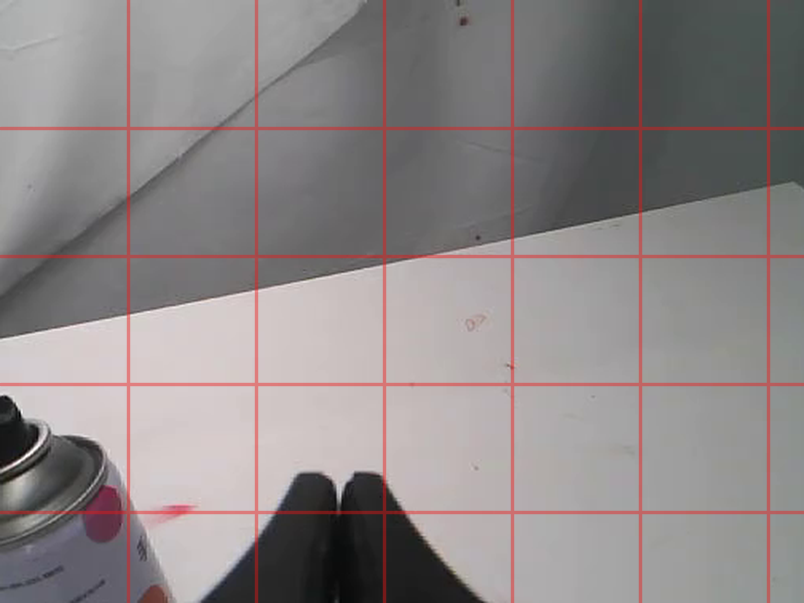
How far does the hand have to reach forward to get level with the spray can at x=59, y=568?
11.4 cm
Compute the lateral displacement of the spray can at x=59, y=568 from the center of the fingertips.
8.6 cm to the left
